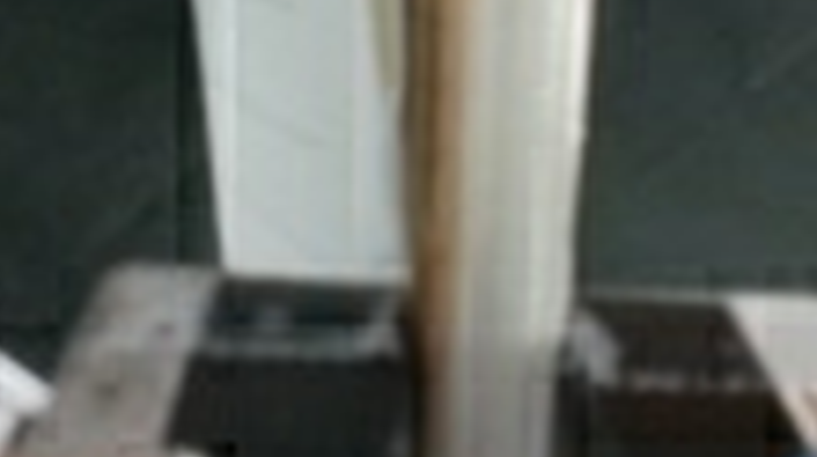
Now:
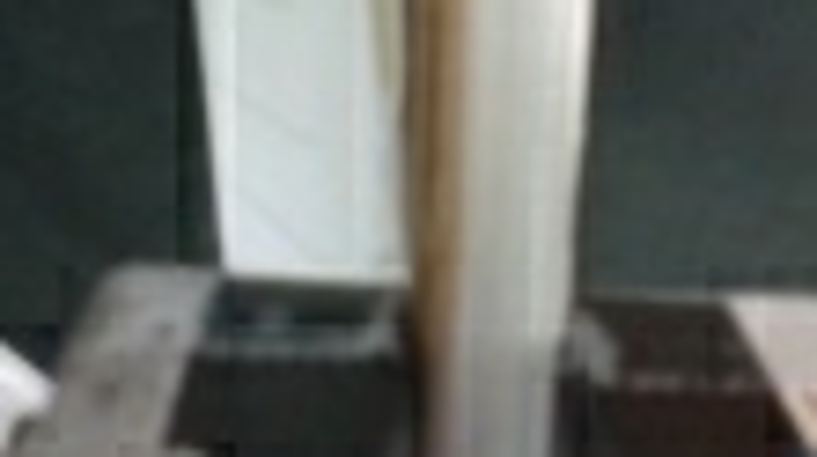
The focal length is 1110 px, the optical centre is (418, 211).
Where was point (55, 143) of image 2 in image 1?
out of view
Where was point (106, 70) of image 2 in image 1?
[12, 83]
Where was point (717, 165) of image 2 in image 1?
hidden
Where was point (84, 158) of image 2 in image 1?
[0, 162]
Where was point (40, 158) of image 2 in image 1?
out of view
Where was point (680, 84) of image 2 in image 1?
hidden
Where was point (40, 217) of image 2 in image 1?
out of view
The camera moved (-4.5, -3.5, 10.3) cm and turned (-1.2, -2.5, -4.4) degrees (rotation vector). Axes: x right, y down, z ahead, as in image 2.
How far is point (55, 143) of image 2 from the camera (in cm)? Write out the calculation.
In image 1: out of view, so can't triangulate
Depth ≈ 58.8 cm
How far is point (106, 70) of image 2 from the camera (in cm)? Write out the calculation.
In image 1: (12, 83)
Lens distortion: small
Corrected for the turn = (12, 83) rotated by (1.2, 2.5, 4.4) degrees = (77, 33)
Parallax in y = 33 − 70 = -37 px
Pixels from centre = 33 − 211 = -178 px
Depth = (focal length × move down − pixels from centre × move ahead) / parallax = (1110 × (-3.5) − (-178) × 10.3) / (-37) = (-3885 − (-1833.4)) / (-37) = -2051.6 / (-37) = 55.4 cm
